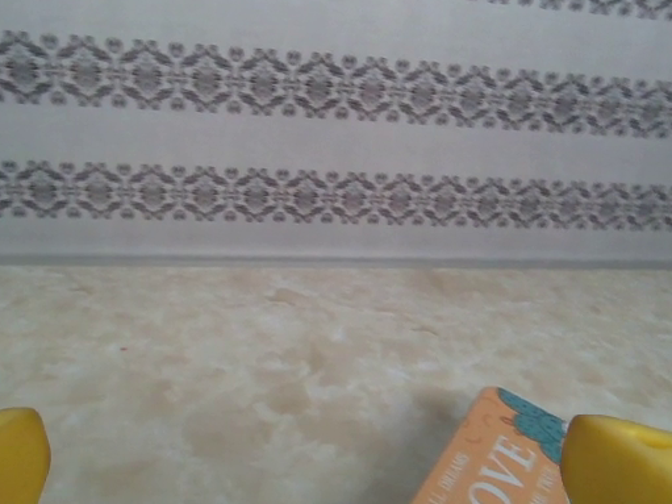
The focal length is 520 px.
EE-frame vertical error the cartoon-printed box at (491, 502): 199 millimeters down.
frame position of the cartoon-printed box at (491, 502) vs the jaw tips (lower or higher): Lower.
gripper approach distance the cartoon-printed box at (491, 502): 142 millimeters.
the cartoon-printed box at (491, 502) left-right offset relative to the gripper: 113 millimeters right.
